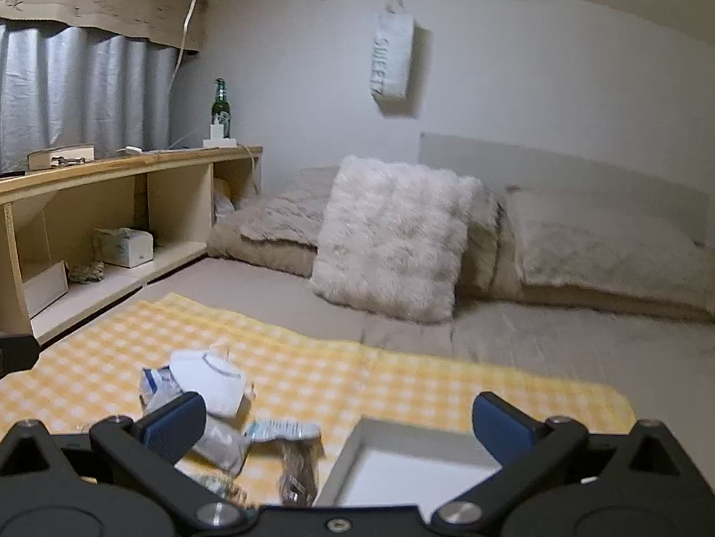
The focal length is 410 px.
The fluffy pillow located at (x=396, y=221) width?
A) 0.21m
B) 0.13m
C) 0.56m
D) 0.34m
D)
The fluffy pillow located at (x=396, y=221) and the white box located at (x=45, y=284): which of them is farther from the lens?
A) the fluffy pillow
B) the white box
A)
